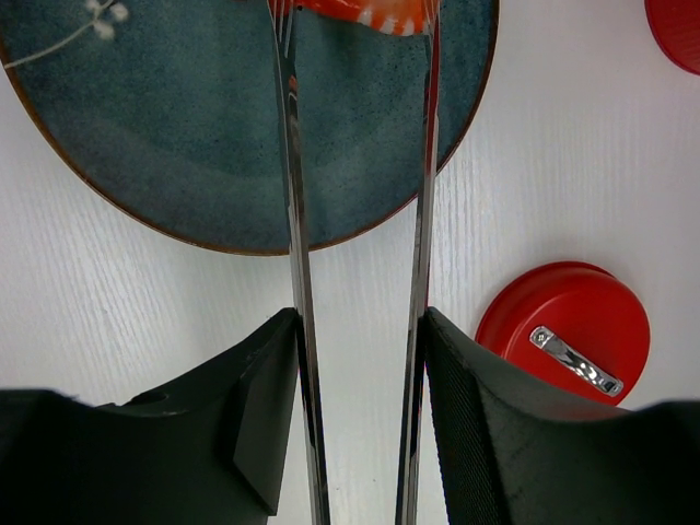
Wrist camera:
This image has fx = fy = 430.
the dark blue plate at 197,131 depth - 204 mm.
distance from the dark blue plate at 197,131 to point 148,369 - 137 mm.
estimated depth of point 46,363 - 235 mm.
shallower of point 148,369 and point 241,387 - Point 241,387.
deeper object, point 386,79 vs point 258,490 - Point 386,79.
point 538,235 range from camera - 253 mm.
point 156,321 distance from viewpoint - 236 mm.
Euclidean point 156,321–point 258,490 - 170 mm.
